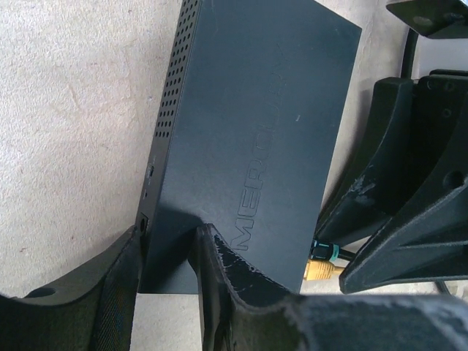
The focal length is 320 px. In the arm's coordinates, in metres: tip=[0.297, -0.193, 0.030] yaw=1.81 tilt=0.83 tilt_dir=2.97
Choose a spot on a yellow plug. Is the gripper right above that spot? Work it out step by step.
Yellow plug: pixel (320, 270)
Where the gripper would land: (173, 229)
Error right in the picture ≈ 0.103 m
Error up in the picture ≈ -0.038 m
Picture right, in the arm's axes = (cos(yaw), sin(yaw)) = (cos(1.81), sin(1.81)) = (-0.237, 0.972)
Picture up, in the arm's axes = (-sin(yaw), cos(yaw)) = (-0.972, -0.237)
Move = error right · picture right + error up · picture up = 0.103 · (-0.237, 0.972) + (-0.038) · (-0.972, -0.237) = (0.013, 0.109) m
Target = tip + move = (0.297, -0.193) + (0.013, 0.109) = (0.310, -0.084) m
Distance to move = √(0.013² + 0.109²) = 0.110 m
Lined up (within 0.02 m)? 0.110 ≥ 0.02, so no
